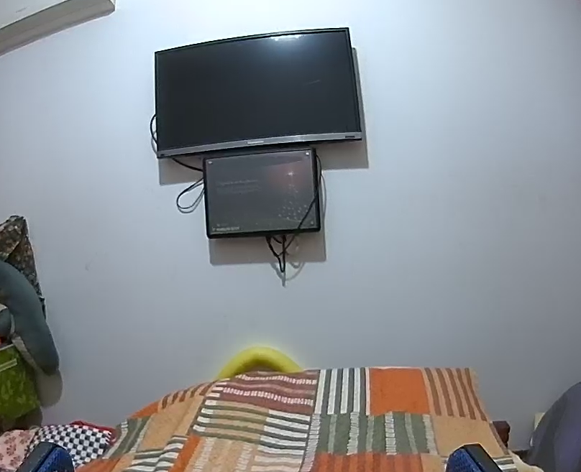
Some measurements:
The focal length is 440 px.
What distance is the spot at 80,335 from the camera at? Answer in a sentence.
The depth is 5.3 feet.
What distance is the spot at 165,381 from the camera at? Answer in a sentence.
The depth is 5.2 feet.
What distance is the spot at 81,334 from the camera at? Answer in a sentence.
The depth is 5.3 feet.
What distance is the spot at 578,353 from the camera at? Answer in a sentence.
The depth is 4.8 feet.
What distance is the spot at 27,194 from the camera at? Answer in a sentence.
The depth is 5.5 feet.
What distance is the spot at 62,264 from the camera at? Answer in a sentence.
The depth is 5.4 feet.
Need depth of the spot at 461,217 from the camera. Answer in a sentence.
That's 5.0 feet.
